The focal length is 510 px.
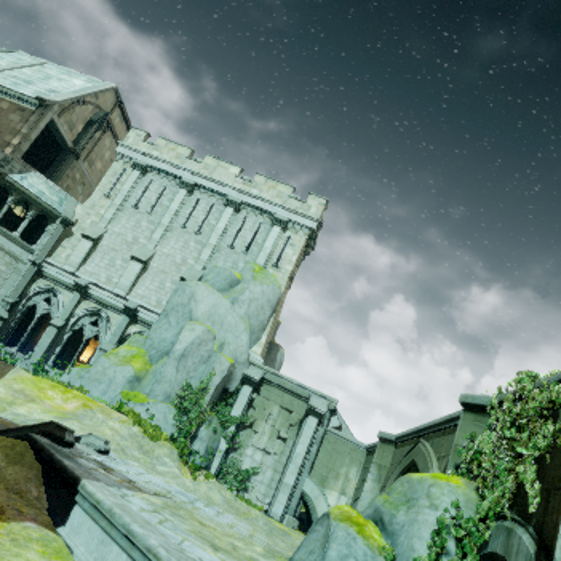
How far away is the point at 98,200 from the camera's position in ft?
101

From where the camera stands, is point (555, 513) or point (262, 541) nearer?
point (555, 513)

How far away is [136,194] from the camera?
102ft

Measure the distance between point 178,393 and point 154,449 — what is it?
4111mm

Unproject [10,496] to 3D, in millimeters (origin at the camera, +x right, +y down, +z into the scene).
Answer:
(-4561, 3563, 8490)

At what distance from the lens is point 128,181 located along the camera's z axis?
31.0m

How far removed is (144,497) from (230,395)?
15.6 metres

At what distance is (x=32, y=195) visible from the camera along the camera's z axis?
28141 millimetres

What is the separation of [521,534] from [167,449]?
14933 mm

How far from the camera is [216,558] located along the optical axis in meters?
8.04

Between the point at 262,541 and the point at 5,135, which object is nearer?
the point at 262,541

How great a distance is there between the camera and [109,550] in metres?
7.20

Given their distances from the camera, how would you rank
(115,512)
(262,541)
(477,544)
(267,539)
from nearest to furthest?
(115,512) → (477,544) → (262,541) → (267,539)

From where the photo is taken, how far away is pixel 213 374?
968 inches

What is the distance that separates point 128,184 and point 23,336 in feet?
36.9

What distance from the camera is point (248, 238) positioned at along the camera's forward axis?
30189mm

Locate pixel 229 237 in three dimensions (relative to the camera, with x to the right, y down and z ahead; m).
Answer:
(-3.23, -2.71, 30.19)

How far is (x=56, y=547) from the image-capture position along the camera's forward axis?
7.46 m

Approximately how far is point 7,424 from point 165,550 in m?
10.8

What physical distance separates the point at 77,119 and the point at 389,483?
2906cm

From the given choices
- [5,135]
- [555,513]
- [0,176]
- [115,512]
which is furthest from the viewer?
[5,135]

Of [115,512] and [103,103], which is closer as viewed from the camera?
[115,512]

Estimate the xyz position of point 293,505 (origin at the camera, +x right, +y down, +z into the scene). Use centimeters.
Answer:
(38, 1025, 2484)
